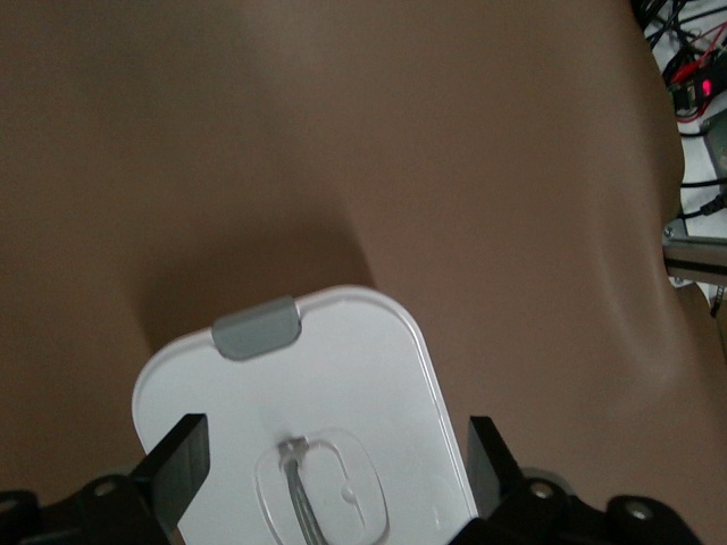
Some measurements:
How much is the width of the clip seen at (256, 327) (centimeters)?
Approximately 3.9 centimeters
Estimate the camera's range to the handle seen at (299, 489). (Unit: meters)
Approximately 0.376 meters
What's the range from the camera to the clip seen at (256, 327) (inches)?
Approximately 13.5 inches
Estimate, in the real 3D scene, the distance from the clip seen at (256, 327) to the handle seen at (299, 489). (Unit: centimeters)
Approximately 15.0 centimeters
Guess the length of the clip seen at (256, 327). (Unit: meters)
Approximately 0.070 meters
